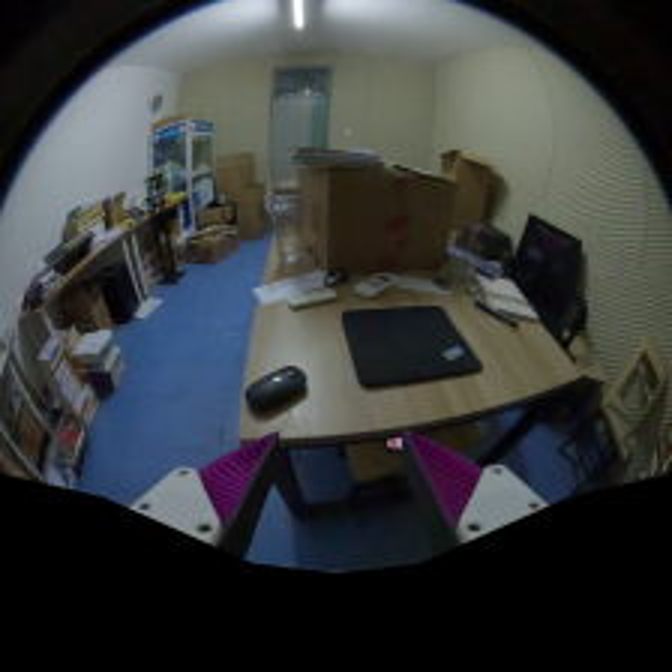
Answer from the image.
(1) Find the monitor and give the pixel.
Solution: (550, 271)
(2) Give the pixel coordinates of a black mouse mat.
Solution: (409, 343)
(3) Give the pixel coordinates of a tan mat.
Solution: Not visible
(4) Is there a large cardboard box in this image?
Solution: Yes
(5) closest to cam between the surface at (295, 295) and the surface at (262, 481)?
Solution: surface at (262, 481)
